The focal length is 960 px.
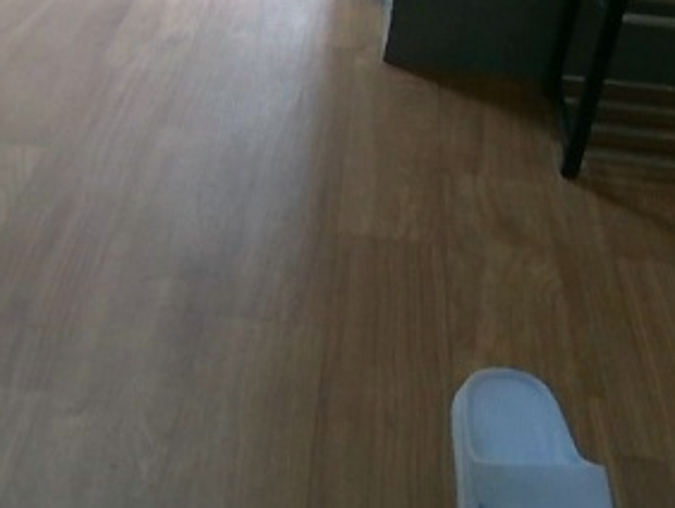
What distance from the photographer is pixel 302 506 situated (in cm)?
66.1

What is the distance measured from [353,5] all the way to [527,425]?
2.425 ft

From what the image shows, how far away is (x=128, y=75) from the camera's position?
3.535ft

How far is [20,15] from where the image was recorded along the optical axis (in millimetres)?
1175

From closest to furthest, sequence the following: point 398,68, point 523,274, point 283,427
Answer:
point 283,427, point 523,274, point 398,68

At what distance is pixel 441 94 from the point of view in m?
1.097

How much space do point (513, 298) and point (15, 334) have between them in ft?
1.350

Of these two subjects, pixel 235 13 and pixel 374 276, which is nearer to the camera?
pixel 374 276

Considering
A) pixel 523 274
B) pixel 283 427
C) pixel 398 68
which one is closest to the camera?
pixel 283 427

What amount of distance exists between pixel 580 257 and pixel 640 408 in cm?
16.9

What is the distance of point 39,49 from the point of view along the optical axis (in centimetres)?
110.9

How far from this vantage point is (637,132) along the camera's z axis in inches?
40.77

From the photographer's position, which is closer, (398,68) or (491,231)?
(491,231)

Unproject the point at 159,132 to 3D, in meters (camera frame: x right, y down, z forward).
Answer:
(-0.187, -0.127, 0.987)

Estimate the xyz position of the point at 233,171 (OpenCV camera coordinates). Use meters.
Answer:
(-0.104, -0.082, 0.944)

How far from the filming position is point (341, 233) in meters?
0.885

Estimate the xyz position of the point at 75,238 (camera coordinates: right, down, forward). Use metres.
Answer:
(-0.235, -0.013, 0.841)

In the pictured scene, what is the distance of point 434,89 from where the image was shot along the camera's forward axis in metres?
1.106

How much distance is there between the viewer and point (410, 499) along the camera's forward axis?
0.679m

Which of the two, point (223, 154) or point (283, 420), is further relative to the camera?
point (223, 154)

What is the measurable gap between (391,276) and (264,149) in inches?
8.64

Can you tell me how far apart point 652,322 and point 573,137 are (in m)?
0.212

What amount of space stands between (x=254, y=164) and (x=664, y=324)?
39.6cm
